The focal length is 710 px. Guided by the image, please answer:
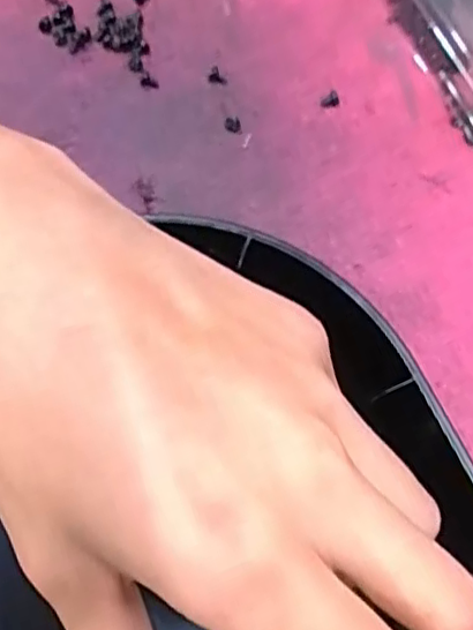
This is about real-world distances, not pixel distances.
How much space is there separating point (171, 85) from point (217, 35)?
0.093ft

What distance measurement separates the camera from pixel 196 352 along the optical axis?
0.471ft

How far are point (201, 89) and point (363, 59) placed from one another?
63 millimetres

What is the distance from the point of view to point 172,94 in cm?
25.2

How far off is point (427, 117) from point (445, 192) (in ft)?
0.100

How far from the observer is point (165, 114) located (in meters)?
0.248

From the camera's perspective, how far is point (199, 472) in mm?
130

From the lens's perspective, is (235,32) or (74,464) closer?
(74,464)

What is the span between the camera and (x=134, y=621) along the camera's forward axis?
160 millimetres

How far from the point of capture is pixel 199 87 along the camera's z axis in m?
0.252

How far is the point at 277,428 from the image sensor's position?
0.139 metres

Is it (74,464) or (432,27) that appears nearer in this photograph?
(74,464)

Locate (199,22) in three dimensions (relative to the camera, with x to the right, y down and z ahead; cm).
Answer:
(-1.4, -11.0, 26.1)

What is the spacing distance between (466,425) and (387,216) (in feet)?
0.236

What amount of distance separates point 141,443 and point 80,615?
53 mm

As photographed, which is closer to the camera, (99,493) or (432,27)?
(99,493)

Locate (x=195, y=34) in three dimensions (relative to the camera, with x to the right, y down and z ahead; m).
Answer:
(-0.015, -0.106, 0.261)

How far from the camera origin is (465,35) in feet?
0.825

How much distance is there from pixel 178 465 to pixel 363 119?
16.4cm

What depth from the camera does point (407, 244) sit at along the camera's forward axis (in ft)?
0.773

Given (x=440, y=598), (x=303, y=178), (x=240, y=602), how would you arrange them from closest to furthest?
1. (x=240, y=602)
2. (x=440, y=598)
3. (x=303, y=178)

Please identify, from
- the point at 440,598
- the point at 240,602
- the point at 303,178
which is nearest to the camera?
the point at 240,602

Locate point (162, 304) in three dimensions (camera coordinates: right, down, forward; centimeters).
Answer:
(-1.6, -0.2, 14.7)
